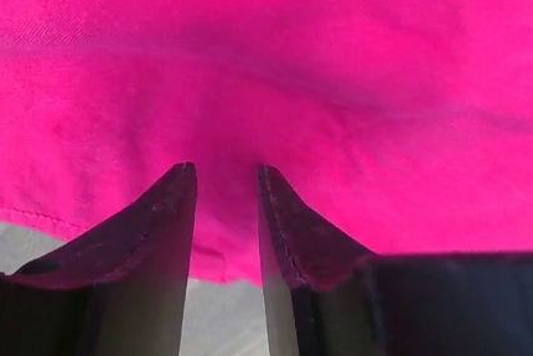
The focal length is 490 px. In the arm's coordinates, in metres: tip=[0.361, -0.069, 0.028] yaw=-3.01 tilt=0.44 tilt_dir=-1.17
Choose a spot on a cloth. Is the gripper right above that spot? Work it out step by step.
Cloth: pixel (377, 6)
Spot straight below the gripper: (230, 152)
Gap right in the picture ≈ 0.043 m
Gap up in the picture ≈ 0.050 m
Picture right, in the arm's axes = (cos(yaw), sin(yaw)) = (cos(-3.01), sin(-3.01)) = (-0.991, -0.131)
Picture up, in the arm's axes = (-sin(yaw), cos(yaw)) = (0.131, -0.991)
Move = gap right × picture right + gap up × picture up = 0.043 × (-0.991, -0.131) + 0.050 × (0.131, -0.991) = (-0.036, -0.055) m
Goal = tip + move = (0.361, -0.069) + (-0.036, -0.055) = (0.325, -0.124) m
Length of the move = √((-0.036)² + (-0.055)²) = 0.066 m
Lined up (within 0.02 m)? 0.066 ≥ 0.02, so no
